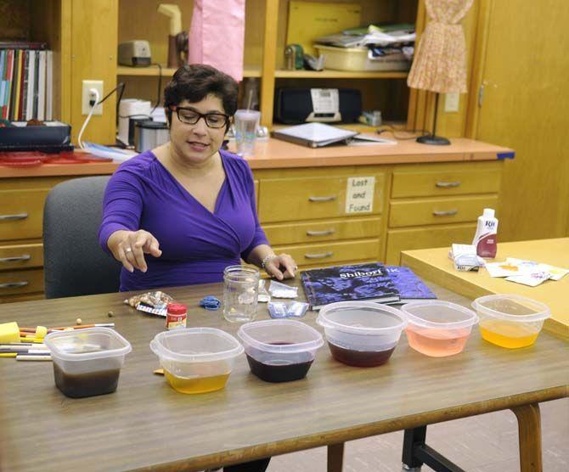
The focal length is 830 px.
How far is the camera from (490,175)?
3814mm

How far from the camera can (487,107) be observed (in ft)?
13.5

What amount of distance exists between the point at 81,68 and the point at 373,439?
1.77m

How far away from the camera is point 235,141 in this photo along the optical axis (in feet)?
11.2

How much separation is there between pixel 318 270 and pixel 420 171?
5.50ft

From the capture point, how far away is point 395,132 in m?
4.05

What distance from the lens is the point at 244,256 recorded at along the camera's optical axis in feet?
7.47

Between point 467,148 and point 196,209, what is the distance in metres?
2.01

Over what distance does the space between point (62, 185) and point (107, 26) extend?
117cm

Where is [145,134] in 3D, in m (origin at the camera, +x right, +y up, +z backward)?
(-0.52, 0.38, -3.12)

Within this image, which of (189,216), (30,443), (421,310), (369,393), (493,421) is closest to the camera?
(30,443)

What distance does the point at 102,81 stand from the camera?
3250 millimetres

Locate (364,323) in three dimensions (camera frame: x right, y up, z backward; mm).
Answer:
(162, -177, -1671)

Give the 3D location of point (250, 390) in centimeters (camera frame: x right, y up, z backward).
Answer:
(-6, -27, -144)

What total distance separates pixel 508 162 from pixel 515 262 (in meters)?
2.18

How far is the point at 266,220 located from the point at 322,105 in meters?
0.96

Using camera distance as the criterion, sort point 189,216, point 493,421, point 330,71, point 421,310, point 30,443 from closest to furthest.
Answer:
1. point 30,443
2. point 421,310
3. point 189,216
4. point 493,421
5. point 330,71

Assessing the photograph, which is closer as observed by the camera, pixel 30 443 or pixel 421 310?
pixel 30 443

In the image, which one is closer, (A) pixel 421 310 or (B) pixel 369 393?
(B) pixel 369 393

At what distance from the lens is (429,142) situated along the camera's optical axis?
3799 mm

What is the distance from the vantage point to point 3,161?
280 centimetres

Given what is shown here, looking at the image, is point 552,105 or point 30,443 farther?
point 552,105

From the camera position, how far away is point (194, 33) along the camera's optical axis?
339 centimetres
